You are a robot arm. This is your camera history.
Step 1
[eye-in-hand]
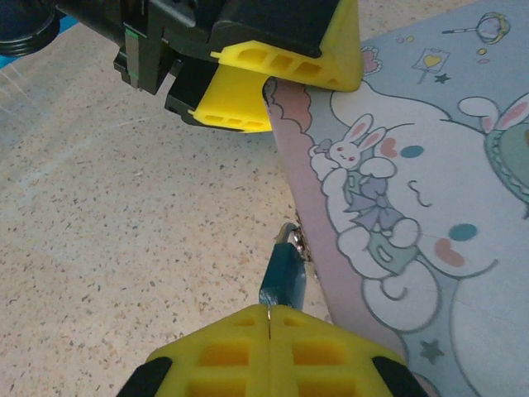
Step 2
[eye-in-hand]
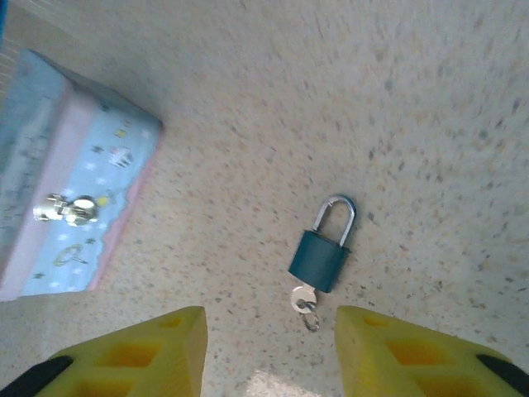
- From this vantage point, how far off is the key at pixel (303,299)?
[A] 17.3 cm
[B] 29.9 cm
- [A] 17.3 cm
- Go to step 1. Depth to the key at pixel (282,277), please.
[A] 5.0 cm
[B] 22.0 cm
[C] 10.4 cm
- [C] 10.4 cm
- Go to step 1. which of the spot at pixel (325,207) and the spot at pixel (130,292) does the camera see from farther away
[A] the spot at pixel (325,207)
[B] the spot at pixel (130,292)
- [B] the spot at pixel (130,292)
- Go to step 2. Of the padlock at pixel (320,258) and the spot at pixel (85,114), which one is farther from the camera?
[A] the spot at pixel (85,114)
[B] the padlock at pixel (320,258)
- [A] the spot at pixel (85,114)
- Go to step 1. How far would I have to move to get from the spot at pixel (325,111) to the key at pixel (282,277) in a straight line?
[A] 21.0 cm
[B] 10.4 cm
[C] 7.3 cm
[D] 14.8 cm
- [C] 7.3 cm
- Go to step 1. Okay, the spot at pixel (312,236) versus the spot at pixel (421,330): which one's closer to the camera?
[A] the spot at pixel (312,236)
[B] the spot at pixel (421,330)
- [B] the spot at pixel (421,330)
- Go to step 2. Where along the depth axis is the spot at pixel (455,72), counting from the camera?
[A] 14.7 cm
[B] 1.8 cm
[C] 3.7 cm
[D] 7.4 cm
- [A] 14.7 cm
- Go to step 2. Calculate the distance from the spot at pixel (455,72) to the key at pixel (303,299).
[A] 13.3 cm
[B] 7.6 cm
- [A] 13.3 cm
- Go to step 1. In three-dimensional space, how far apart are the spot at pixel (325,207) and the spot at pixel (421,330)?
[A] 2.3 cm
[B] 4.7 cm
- [B] 4.7 cm
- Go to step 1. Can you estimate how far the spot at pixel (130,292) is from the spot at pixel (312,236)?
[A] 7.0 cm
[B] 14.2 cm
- [B] 14.2 cm
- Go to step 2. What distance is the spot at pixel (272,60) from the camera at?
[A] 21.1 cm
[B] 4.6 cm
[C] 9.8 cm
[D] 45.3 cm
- [A] 21.1 cm
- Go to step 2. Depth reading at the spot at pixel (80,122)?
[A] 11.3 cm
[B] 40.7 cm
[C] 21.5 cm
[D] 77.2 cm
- [C] 21.5 cm
